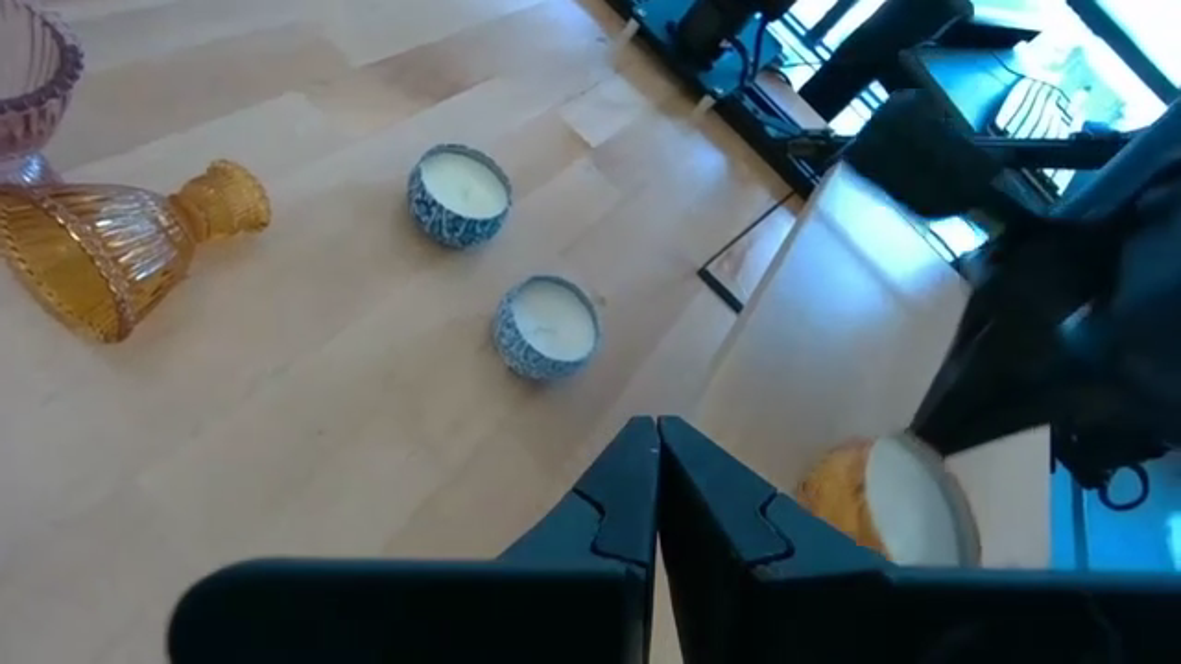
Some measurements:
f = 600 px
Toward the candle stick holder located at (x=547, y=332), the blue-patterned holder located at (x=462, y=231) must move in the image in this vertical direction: down.
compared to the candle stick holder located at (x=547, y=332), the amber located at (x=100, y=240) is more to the left in this shot.
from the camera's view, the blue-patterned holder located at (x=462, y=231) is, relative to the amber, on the right.
